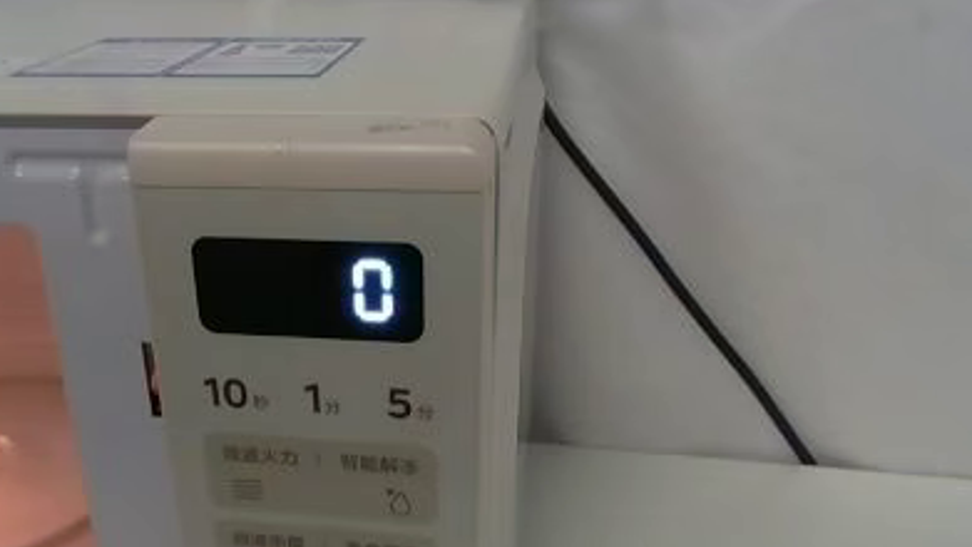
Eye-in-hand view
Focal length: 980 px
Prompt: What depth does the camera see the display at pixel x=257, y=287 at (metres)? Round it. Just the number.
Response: 0.22

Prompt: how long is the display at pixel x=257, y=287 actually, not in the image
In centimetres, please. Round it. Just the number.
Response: 5

